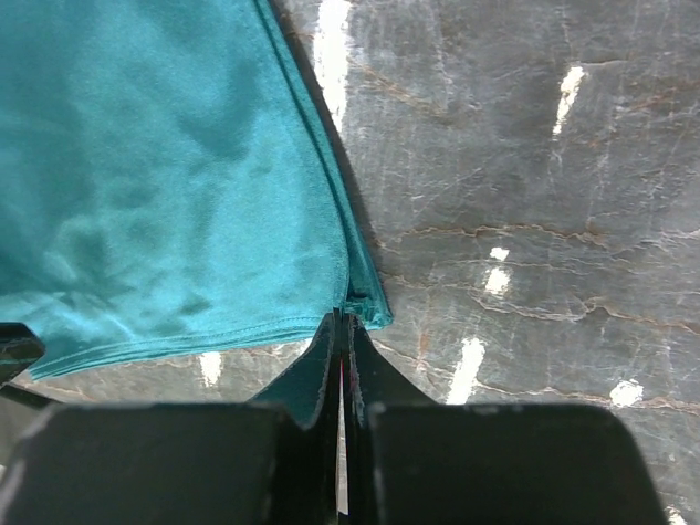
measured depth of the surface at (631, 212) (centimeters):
12.7
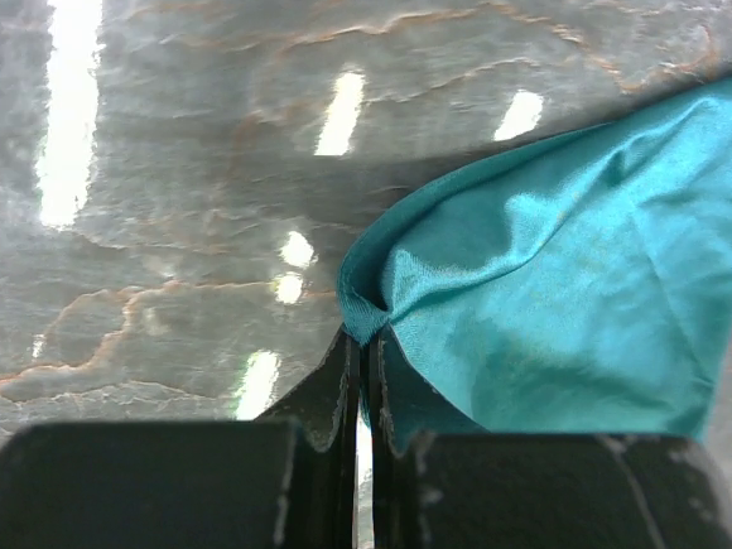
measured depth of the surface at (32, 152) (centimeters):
13.9
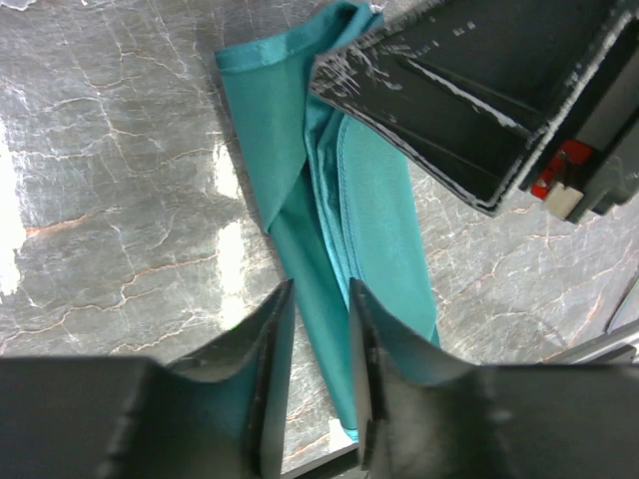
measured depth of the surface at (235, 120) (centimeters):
16.9
